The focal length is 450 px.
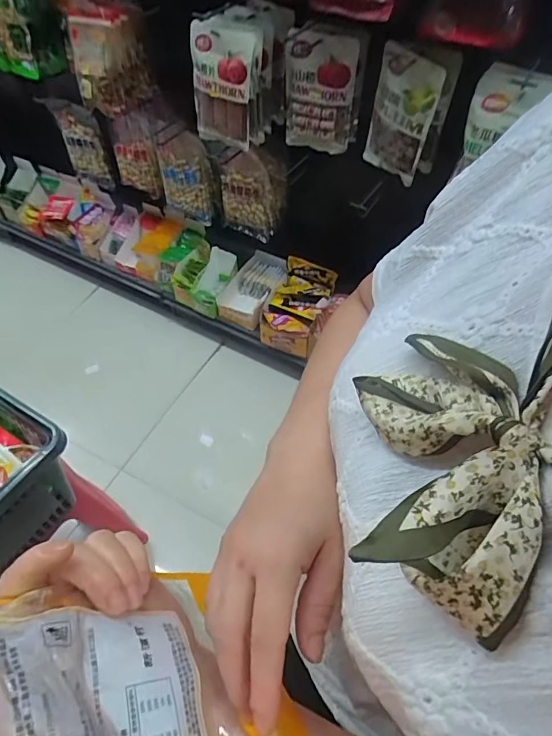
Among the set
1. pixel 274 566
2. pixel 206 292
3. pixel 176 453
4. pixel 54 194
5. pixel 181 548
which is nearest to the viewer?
pixel 274 566

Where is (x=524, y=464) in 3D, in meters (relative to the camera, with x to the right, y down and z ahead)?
(0.092, 0.036, 0.165)

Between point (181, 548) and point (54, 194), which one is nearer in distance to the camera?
point (181, 548)

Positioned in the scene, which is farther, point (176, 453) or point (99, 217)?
point (99, 217)

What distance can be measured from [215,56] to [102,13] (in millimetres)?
350

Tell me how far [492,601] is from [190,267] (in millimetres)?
1445

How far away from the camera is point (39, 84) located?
54.95 inches

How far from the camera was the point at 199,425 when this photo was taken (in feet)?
4.604

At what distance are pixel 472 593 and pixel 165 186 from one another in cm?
142.9

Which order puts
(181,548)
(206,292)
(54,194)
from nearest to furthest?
(181,548), (206,292), (54,194)

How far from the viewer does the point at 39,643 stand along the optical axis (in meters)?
0.192

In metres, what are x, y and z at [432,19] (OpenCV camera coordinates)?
(0.262, -0.583, 0.745)

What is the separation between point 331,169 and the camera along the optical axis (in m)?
1.285

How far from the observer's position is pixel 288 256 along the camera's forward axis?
4.648 feet

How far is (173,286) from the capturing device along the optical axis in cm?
145.0

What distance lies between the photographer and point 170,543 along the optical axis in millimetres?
1194

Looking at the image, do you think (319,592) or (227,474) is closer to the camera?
(319,592)

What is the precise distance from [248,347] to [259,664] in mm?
1296

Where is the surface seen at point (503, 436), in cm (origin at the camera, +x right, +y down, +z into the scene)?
(9.0, 2.7, 17.6)

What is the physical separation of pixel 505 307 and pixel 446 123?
0.886m

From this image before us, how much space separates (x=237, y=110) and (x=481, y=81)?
486 mm

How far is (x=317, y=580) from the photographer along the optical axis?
0.249 meters

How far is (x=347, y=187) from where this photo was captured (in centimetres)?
132.1
